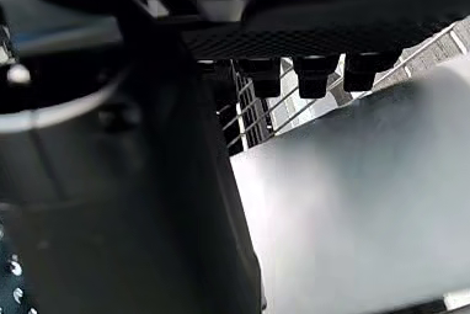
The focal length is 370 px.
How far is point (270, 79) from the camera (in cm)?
12.1
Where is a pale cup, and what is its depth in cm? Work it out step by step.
Location: (410, 196)
Edges: (378, 90), (434, 298)
Size in the image = sqrt((434 - 378)^2 + (298 - 90)^2) = 215 px
Physical size: about 6.7 cm
Depth = focal length * physical size / size in the image = 370 * 6.7 / 215 = 11.5 cm
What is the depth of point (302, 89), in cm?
12.3
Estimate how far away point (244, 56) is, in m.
0.08
